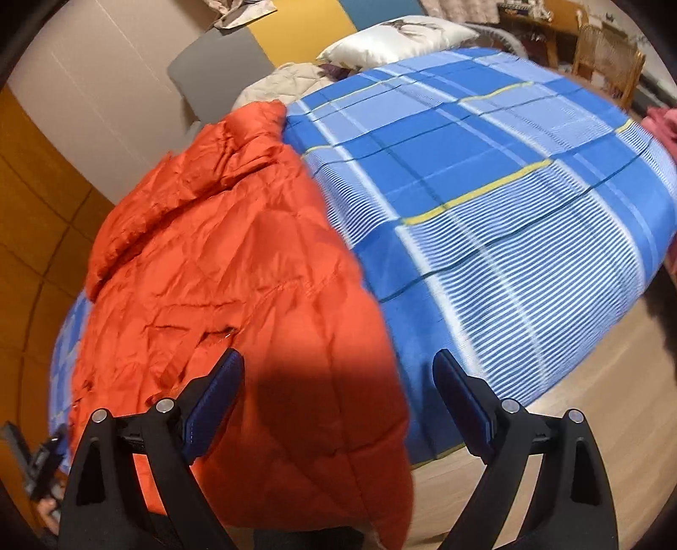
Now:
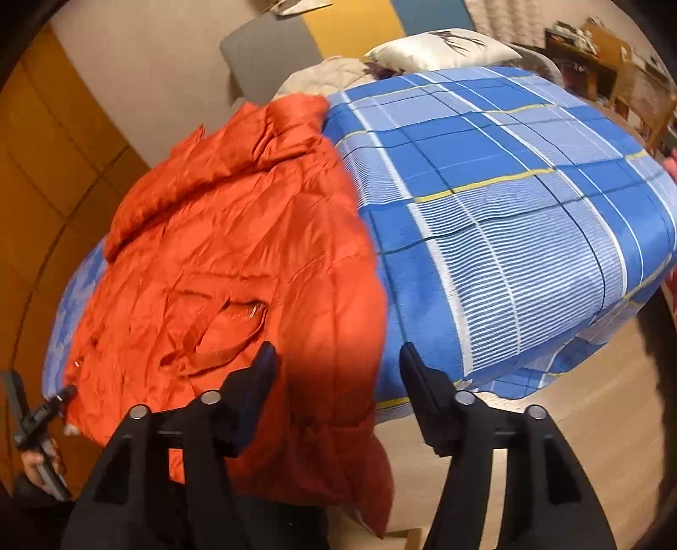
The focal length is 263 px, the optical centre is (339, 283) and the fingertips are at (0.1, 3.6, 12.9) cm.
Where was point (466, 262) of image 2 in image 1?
[477, 302]
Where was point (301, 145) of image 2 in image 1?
[262, 156]
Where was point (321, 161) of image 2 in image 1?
[284, 172]
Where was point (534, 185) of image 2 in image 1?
[534, 185]
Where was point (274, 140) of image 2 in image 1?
[235, 155]
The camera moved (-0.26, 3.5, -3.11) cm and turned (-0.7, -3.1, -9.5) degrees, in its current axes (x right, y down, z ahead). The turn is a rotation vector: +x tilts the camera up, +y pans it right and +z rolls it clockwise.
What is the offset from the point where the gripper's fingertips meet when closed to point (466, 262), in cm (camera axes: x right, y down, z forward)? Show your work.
Same point in image 1: (477, 302)
Lens distortion: too large to triangulate
Estimated depth ≈ 15.9 cm
Right of the camera ≈ 8.4 cm
Down from the camera ≈ -1.4 cm
Offset = (right, down, depth) - fingertips = (8.4, -1.4, 15.9) - (0.1, 3.6, 12.9) = (8.3, -5.0, 3.0) cm
Is that point where the fingertips would close? no
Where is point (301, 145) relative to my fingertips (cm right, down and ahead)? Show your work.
Same point in image 1: (262, 156)
Lens distortion: too large to triangulate
Estimated depth ≈ 24.9 cm
Right of the camera ≈ -4.0 cm
Down from the camera ≈ -14.6 cm
Offset = (right, down, depth) - fingertips = (-4.0, -14.6, 24.9) - (0.1, 3.6, 12.9) = (-4.1, -18.2, 12.0) cm
Is that point where the fingertips would close? no
